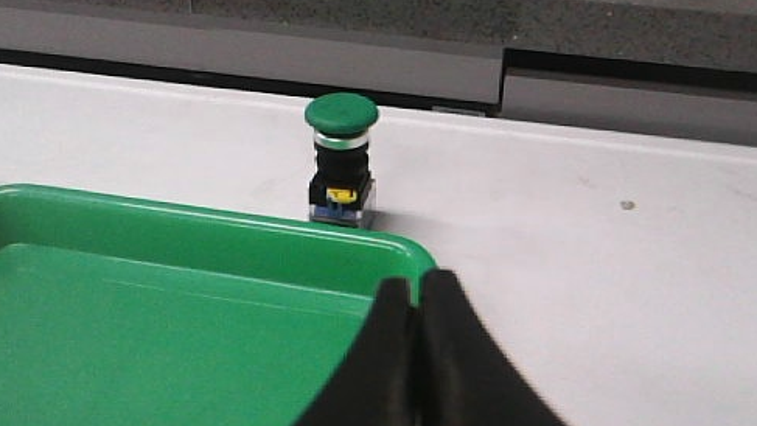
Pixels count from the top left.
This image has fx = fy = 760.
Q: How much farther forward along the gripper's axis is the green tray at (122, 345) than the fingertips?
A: 191 millimetres
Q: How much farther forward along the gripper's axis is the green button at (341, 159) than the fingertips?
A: 264 millimetres
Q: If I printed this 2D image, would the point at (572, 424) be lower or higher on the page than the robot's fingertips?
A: Lower
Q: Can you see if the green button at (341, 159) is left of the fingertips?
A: Yes
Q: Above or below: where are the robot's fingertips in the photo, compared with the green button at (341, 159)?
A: Below
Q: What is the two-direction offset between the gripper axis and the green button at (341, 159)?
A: Left by 40 millimetres; down by 84 millimetres
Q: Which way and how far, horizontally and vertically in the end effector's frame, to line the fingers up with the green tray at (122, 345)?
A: Left by 134 millimetres; down by 144 millimetres
